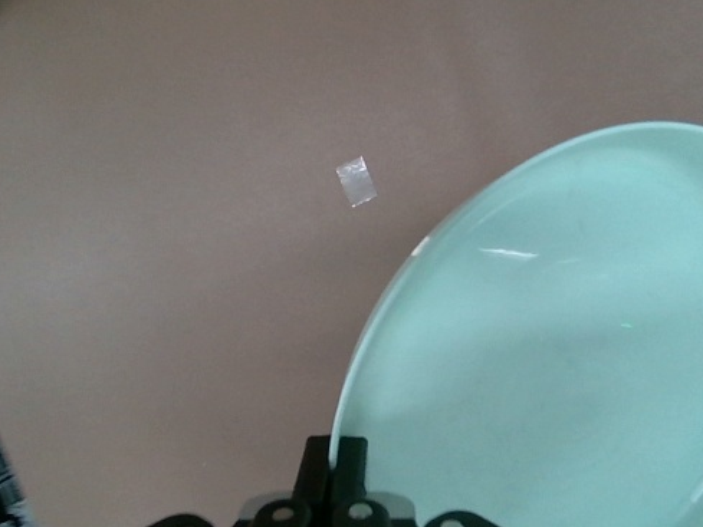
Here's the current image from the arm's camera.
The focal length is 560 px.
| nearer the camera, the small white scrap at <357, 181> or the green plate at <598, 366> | the green plate |
